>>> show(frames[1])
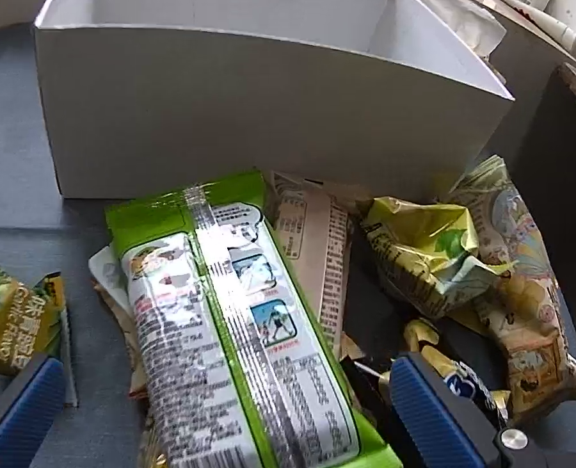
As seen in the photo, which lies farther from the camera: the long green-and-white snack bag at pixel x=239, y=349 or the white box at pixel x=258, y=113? The white box.
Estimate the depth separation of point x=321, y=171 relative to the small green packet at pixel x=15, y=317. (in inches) 4.1 inches.
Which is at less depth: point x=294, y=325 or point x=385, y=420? Point x=294, y=325.
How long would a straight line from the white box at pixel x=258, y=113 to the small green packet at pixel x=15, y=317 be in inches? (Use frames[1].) 6.2 inches.
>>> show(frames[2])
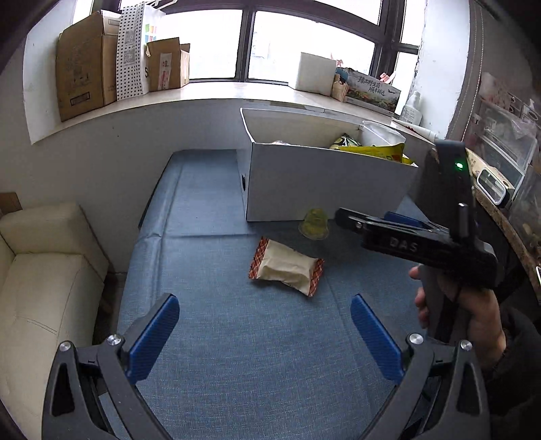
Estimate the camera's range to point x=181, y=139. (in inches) 17.4 inches.
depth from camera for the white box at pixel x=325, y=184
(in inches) 10.8 inches.
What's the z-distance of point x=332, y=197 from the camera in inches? 11.5 inches.
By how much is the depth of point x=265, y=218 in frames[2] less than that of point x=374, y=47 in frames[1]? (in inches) 3.2 inches.
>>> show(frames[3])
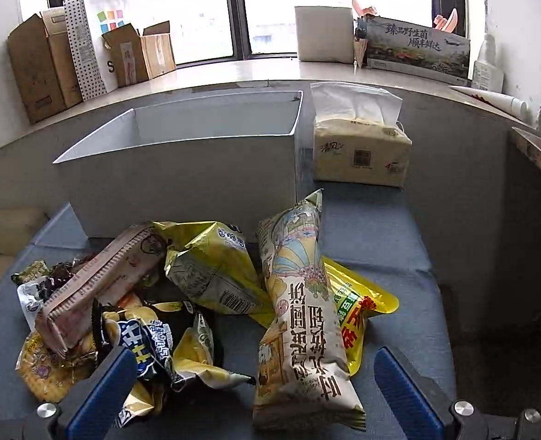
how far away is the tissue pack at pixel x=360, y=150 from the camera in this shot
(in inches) 14.4 inches.
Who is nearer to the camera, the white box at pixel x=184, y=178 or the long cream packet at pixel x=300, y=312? The long cream packet.
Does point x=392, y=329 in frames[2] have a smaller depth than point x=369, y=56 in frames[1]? Yes.
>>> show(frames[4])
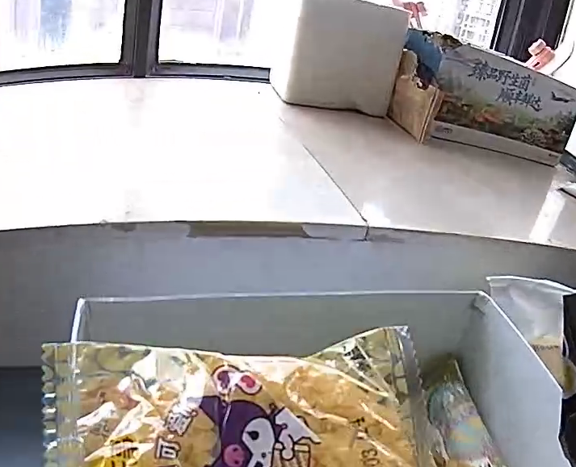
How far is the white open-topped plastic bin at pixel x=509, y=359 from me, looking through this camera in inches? 12.6 inches.
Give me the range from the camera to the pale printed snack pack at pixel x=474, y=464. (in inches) 11.2 inches.
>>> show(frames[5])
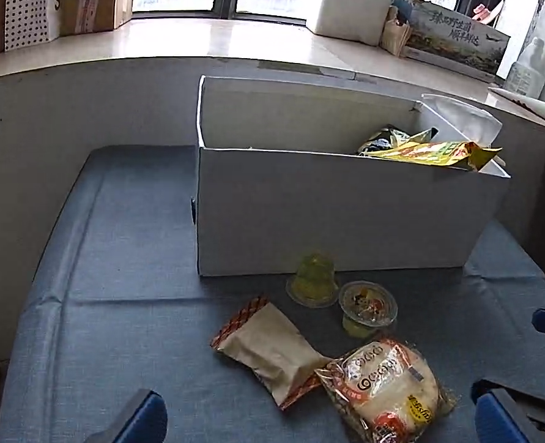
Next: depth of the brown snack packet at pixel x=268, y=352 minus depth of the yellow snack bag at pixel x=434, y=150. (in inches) -2.9 inches.
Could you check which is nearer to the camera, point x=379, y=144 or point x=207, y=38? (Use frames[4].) Point x=379, y=144.
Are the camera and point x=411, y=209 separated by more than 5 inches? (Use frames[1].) Yes.
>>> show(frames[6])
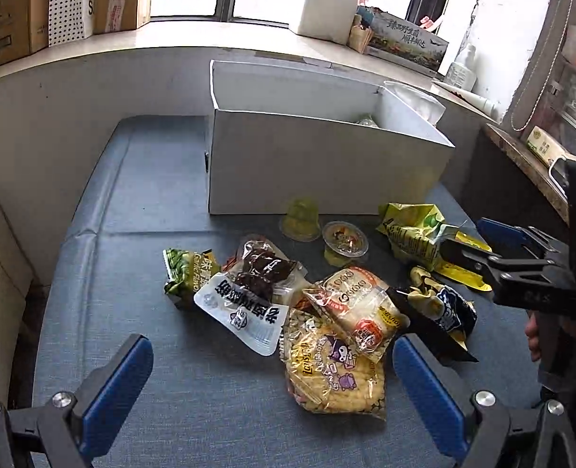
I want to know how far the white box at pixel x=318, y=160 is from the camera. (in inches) 11.3 inches.
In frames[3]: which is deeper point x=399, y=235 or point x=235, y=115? Point x=235, y=115.
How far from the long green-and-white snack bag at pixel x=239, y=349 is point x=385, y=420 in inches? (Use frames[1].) 3.3 inches.
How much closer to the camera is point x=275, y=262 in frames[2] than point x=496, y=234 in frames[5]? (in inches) 8.5 inches.
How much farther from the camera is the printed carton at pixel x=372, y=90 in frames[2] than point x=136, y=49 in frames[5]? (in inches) 6.1 inches.
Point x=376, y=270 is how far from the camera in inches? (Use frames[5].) 14.0 inches.
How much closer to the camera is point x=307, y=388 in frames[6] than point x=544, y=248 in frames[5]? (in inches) 25.4 inches.
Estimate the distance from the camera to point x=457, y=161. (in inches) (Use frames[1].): 10.5 inches.
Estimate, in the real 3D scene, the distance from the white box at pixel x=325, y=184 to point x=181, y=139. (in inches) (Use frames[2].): 14.7 inches.
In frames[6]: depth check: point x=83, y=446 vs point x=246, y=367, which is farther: Point x=246, y=367.
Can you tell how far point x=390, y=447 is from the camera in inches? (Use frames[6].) 6.9 inches.
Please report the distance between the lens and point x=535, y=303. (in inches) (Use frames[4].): 14.2 inches.
